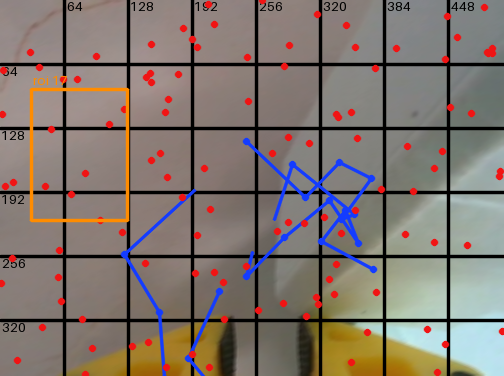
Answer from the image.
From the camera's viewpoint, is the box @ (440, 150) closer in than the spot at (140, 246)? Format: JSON {"answer": true}
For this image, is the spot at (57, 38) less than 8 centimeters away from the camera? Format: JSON {"answer": false}
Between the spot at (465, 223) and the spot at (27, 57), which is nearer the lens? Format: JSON {"answer": "spot at (465, 223)"}
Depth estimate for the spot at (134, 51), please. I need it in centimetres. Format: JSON {"answer_cm": 14.4}
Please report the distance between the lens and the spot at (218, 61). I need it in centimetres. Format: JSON {"answer_cm": 15.0}
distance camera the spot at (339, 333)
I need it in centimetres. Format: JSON {"answer_cm": 8.0}
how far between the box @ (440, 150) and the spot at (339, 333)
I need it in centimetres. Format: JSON {"answer_cm": 4.4}
